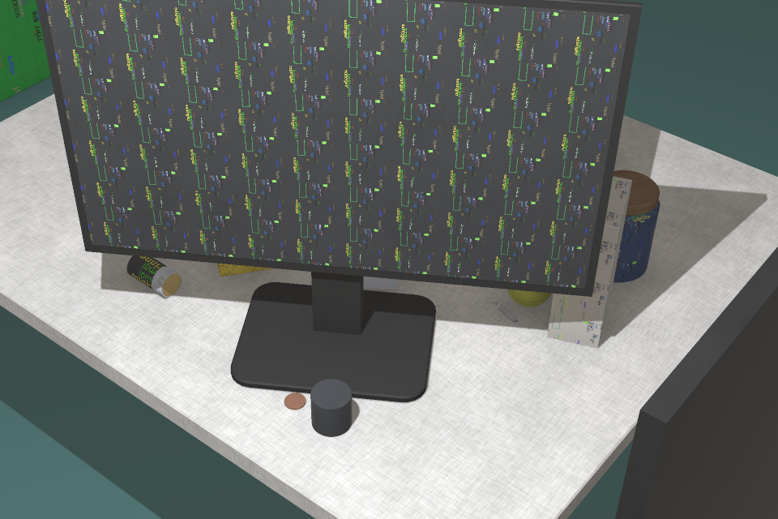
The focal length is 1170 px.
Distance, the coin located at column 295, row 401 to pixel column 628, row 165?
around 0.63 m
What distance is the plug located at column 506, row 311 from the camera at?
around 1.39 m
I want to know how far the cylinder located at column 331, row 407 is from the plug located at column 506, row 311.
around 0.28 m
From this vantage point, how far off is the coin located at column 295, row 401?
around 1.28 m
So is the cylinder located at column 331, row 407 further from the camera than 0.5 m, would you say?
yes
